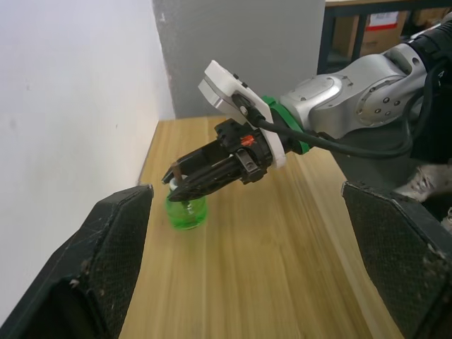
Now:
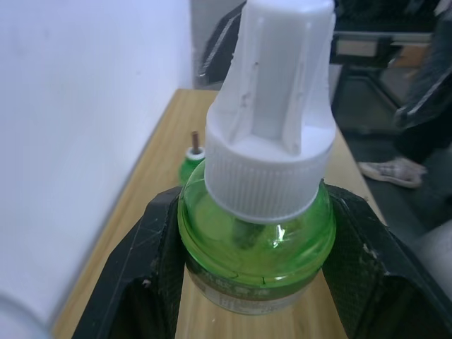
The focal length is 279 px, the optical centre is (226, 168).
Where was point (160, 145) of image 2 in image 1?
hidden
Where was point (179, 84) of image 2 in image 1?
[160, 119]
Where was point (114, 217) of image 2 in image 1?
hidden
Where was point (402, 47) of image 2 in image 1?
moved
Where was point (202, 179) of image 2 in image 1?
moved
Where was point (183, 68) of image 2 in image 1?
[161, 101]
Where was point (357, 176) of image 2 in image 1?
hidden
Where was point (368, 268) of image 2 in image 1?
on the gripper
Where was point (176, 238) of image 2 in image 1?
on the gripper
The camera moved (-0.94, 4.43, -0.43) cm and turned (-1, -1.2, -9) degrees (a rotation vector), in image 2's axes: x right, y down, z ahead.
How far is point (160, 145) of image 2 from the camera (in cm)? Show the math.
In image 1: hidden, so can't triangulate
Depth ≈ 39.8 cm
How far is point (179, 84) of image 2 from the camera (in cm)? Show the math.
In image 1: (160, 119)
Lens distortion: small
Corrected for the turn = (160, 119) rotated by (1, 1.2, 9) degrees = (175, 105)
Disparity in y = 105 - 84 = 21 px
Pixels from centre = 105 - 168 = -63 px
Depth = (focal length * move down - pixels from centre * move ahead) / disparity = (279 * 4.43 - (-63) * (-0.43)) / 21 = (1235.97 - 27.09) / 21 = 1208.88 / 21 = 57.6 cm
